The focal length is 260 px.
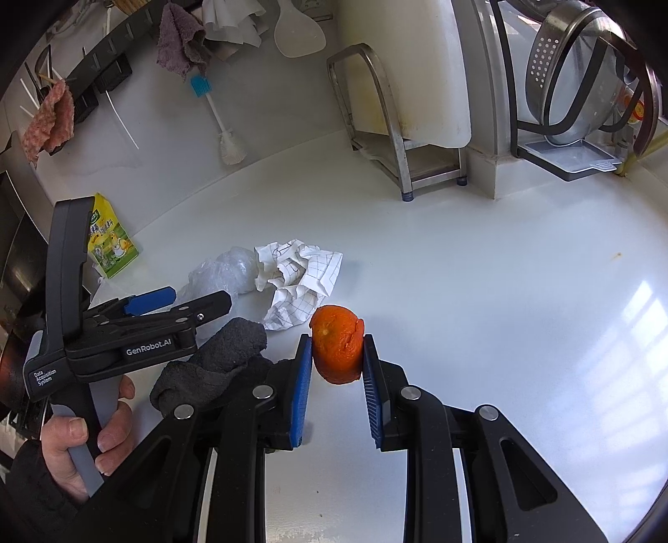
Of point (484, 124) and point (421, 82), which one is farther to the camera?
point (484, 124)

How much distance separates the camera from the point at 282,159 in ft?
1.309

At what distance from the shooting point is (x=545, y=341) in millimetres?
118

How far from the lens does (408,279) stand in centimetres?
18.5

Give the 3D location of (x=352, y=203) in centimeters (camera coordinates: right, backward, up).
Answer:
(1.9, -27.9, 9.2)

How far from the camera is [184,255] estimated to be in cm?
33.4

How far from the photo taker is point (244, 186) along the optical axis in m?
0.412

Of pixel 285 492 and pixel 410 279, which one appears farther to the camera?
pixel 410 279

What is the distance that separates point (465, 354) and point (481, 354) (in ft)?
0.034

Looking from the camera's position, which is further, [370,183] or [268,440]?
[370,183]

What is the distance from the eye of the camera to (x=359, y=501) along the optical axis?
0.319 ft

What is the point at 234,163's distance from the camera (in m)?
0.392

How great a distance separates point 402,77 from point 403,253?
14.5cm

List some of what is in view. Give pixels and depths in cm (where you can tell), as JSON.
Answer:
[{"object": "yellow-green packet", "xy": [109, 242]}, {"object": "white worktop", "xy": [480, 292], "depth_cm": 15.8}]

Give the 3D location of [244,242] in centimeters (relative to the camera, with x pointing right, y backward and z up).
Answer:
(-10.9, -29.2, 5.1)

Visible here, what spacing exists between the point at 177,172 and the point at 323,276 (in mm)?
399

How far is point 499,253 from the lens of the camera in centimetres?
17.2

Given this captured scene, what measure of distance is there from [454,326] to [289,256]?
4.59 inches
